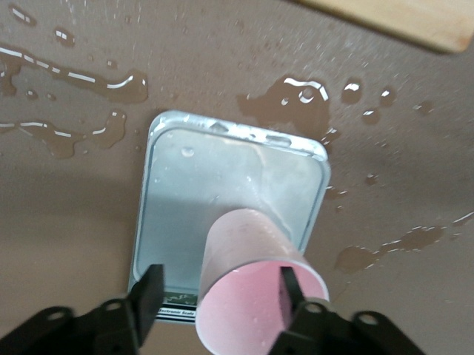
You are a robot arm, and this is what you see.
How should I move — left/right, up/down — so the gripper aims at the pink cup at (x=255, y=296)? Give it in centimeters. Round it. Return JSON. Use signs: + is left and up.
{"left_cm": -2, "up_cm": -1}

Quick one: fingertip distance to the scale at (x=222, y=177)? Give it in centimeters. Round it. Return JSON.
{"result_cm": 8}

How much approach distance remains between the fingertips and the pink cup at (x=255, y=296)? Give it in centimeters. Round it. Return JSON.
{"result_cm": 2}

